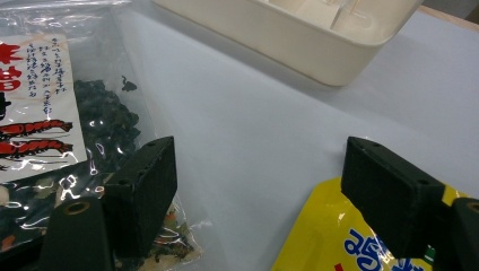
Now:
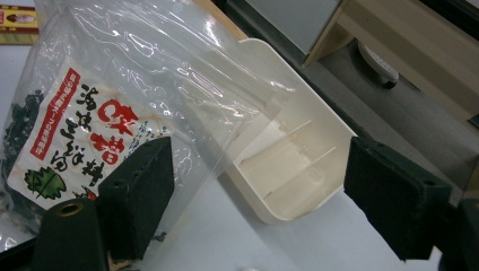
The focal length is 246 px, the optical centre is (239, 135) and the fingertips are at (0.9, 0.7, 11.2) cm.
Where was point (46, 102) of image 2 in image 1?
out of view
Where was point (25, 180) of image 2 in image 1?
out of view
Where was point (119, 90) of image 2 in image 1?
out of view
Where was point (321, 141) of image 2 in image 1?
out of view
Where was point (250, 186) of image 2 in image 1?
[302, 20]
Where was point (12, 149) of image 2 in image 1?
out of view
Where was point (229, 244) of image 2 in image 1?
[303, 129]
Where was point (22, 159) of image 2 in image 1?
out of view
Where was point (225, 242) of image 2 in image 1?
[295, 128]
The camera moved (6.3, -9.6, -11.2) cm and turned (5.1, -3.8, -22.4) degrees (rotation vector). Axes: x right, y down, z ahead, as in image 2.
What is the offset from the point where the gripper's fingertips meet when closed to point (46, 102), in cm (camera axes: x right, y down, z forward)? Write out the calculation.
Same point in image 1: out of view, so can't triangulate
Depth by eye ≈ 19.1 cm
Right of the camera = (x − centre x) × depth ÷ focal length = (46 − 239) × 19.1 ÷ 246 = -15.0 cm
Down from the camera = (y − centre y) × depth ÷ focal length = (102 − 135) × 19.1 ÷ 246 = -2.6 cm
Offset = (right, down, depth) − fingertips = (-15.0, -2.6, 19.1) − (0.9, 0.7, 11.2) = (-15.9, -3.3, 7.9) cm
Between the fingers? no
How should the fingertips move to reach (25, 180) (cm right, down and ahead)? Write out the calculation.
Same point in image 1: out of view, so can't triangulate
Depth by eye ≈ 19.7 cm
Right of the camera ≈ -17.3 cm
Down from the camera ≈ 3.6 cm
Offset = (right, down, depth) − fingertips = (-17.3, 3.6, 19.7) − (0.9, 0.7, 11.2) = (-18.2, 2.9, 8.5) cm
Between the fingers? no
